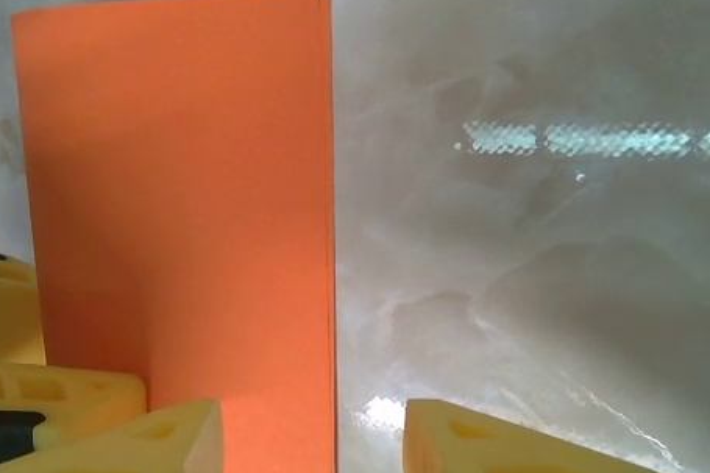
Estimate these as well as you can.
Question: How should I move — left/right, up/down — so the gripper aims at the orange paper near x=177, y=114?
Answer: 28 millimeters left, then 32 millimeters up

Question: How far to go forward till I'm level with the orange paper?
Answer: ~54 millimeters

